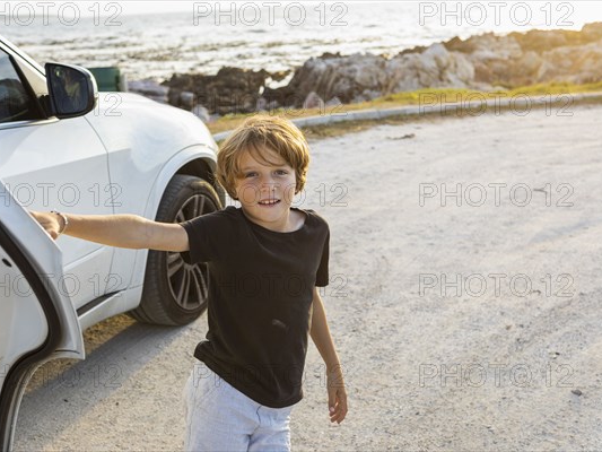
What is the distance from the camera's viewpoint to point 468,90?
14.6 meters

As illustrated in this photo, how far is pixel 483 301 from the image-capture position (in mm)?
4988

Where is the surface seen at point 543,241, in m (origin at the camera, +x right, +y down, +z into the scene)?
(1.86, 0.12, 6.06)

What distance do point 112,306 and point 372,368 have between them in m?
1.37

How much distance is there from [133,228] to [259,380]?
0.58 m

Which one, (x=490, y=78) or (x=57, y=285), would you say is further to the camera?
(x=490, y=78)

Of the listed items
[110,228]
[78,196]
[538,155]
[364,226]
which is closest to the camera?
[110,228]

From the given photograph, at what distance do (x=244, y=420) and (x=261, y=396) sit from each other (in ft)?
0.28

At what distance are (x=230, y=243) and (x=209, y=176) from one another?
2.56m

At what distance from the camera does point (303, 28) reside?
7700cm

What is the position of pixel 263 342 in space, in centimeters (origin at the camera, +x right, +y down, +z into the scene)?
(-11, 34, 231)

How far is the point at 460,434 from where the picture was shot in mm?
3511

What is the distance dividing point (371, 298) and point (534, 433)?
1.71 m

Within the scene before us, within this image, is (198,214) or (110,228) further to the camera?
(198,214)

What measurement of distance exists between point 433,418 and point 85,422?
1.60 m

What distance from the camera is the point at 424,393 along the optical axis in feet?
12.7

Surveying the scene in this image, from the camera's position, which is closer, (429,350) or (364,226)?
(429,350)

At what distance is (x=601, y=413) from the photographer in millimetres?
3661

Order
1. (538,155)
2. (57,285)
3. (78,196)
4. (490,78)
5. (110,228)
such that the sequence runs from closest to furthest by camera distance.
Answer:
(57,285), (110,228), (78,196), (538,155), (490,78)

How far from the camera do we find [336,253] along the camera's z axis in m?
5.87

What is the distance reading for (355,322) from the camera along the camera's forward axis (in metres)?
4.71

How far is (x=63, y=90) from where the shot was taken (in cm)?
315

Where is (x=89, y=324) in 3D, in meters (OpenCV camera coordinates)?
(-0.98, 0.46, 3.65)
